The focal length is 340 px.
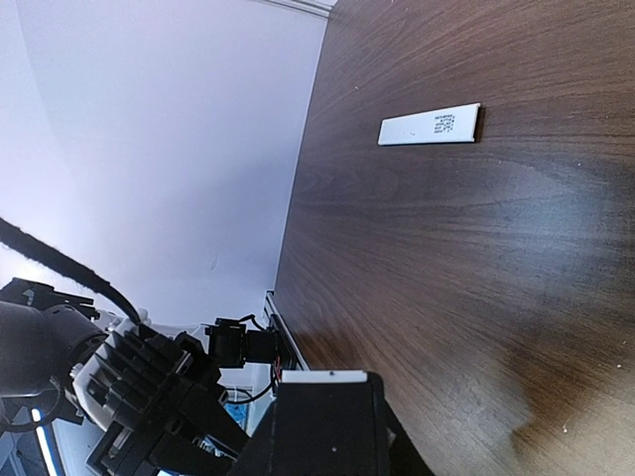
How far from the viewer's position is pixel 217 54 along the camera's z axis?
676 mm

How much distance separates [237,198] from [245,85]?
10.36 inches

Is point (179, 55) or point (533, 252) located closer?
point (533, 252)

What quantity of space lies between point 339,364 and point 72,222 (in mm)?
684

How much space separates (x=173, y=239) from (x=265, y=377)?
1.226 ft

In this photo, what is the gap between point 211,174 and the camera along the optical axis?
0.718 m

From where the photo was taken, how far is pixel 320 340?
437 millimetres

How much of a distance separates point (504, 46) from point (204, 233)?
687 millimetres

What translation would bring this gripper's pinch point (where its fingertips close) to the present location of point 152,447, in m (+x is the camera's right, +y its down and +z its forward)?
(-0.085, 0.050, 0.036)

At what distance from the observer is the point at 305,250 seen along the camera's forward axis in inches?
22.29

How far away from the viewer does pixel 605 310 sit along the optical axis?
11.2 centimetres

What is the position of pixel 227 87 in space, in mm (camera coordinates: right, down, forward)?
(-216, -338, 696)

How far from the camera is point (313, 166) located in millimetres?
595

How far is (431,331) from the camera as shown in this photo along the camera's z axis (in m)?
0.234

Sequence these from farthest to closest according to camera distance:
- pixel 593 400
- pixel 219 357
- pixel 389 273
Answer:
pixel 219 357, pixel 389 273, pixel 593 400

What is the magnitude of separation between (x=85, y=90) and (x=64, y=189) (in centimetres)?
23.6

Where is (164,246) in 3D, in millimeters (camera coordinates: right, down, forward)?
(-361, 24, 712)

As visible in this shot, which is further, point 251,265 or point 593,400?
point 251,265

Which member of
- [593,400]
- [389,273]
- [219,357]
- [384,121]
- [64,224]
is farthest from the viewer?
[64,224]

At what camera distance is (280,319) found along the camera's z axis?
0.661 meters

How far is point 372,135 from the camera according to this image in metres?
0.378

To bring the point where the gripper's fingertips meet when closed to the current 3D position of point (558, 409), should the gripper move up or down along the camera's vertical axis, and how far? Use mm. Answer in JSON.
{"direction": "down", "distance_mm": 31}

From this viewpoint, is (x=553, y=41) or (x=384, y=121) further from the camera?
(x=384, y=121)

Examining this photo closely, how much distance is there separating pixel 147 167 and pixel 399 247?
24.32 inches

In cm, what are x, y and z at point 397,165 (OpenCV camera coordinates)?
(7.3, -6.9, 31.8)

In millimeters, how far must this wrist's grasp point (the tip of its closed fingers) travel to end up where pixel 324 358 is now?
338

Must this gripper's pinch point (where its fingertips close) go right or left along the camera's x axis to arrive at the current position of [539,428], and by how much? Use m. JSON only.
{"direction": "right", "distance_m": 0.111}
